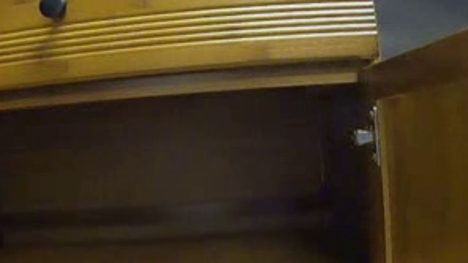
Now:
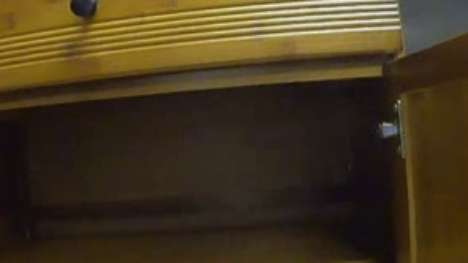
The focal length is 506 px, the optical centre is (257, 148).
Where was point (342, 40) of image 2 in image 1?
[317, 45]
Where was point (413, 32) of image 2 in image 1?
[389, 38]
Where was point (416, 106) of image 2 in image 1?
[393, 112]
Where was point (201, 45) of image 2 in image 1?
[173, 48]
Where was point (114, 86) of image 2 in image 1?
[83, 90]
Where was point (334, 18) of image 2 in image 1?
[309, 22]
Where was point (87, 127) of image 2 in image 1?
[56, 133]
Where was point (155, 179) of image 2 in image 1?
[124, 187]
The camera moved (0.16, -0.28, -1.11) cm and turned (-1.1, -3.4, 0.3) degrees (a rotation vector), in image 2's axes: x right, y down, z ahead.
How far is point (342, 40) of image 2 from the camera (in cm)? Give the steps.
In image 1: (317, 45)
Lens distortion: too large to triangulate
Depth ≈ 43.3 cm
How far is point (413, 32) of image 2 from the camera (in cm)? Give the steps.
In image 1: (389, 38)
Lens distortion: too large to triangulate
Depth ≈ 103.4 cm
